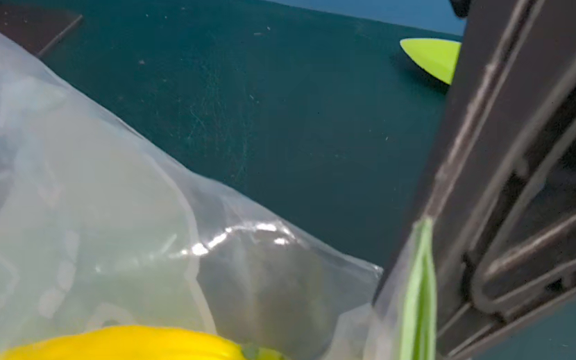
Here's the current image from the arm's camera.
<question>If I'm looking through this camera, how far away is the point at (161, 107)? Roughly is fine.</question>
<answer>0.39 m</answer>
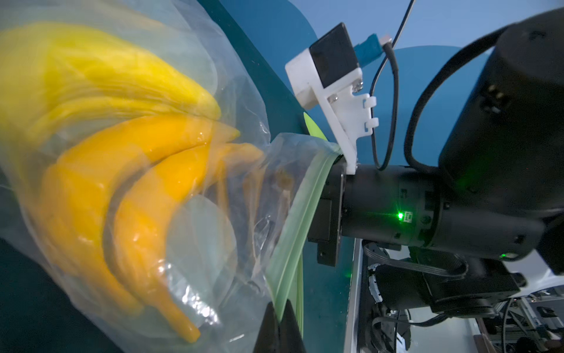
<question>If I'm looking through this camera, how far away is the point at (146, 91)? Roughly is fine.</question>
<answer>0.15 m</answer>
